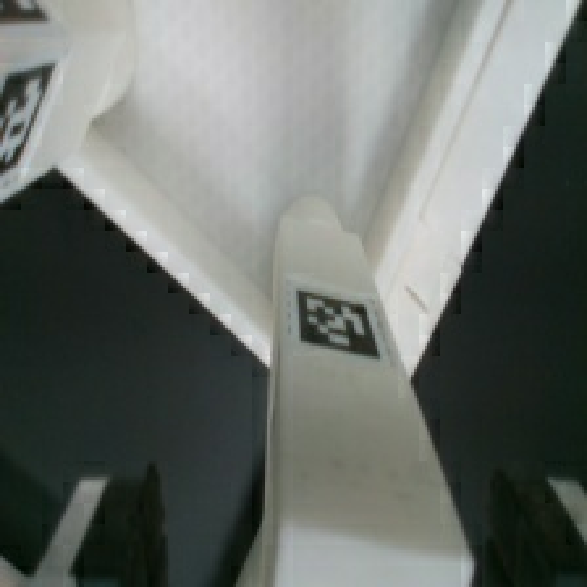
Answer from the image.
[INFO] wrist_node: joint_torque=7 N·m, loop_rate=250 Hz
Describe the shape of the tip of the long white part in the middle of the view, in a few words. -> Rounded
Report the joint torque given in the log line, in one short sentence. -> The joint torque is 7 N·m.
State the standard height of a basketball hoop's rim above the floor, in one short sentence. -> A standard basketball rim is 10 feet (about 3.05 metres) above the floor.
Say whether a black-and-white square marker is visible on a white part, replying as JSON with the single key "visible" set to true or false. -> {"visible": true}
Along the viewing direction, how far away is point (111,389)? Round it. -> Roughly 0.20m.
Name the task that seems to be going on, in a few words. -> Assembling white furniture parts
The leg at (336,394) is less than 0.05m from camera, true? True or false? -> False.
